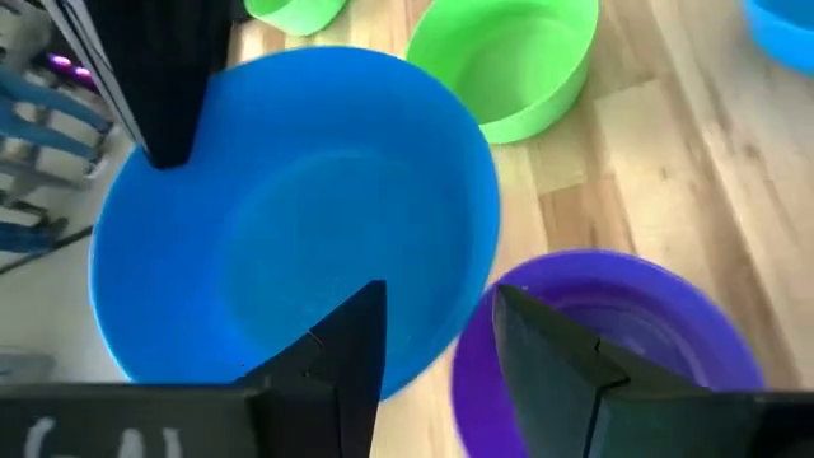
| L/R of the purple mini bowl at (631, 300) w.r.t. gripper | right |
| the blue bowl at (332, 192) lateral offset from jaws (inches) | left: 1.6 |
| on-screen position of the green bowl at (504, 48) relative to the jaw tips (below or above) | above |
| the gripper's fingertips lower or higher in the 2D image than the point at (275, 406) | higher |
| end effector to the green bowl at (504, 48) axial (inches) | 8.6 |
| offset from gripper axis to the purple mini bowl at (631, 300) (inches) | right: 3.9, down: 1.8 |
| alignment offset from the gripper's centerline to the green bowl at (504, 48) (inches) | right: 2.2, up: 3.1 |
